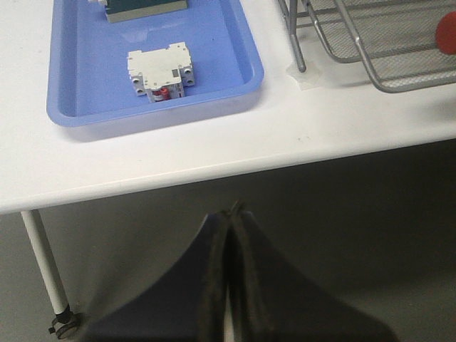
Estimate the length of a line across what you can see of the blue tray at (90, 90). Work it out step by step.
Physical span ≈ 26.5 cm
Edges: (50, 63), (261, 63)
Apparent span = 261 − 50 = 211 px
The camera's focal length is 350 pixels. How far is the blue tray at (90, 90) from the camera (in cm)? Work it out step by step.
Distance from the camera = focal length × physical span ÷ apparent span = 350 × 26.5 ÷ 211 = 44.0 cm
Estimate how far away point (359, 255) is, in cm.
106.2
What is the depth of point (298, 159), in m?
0.398
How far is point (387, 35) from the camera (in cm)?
47.3
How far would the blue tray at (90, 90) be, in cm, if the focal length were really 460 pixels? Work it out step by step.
Distance from the camera = focal length × physical span ÷ apparent span = 460 × 26.5 ÷ 211 = 57.8 cm
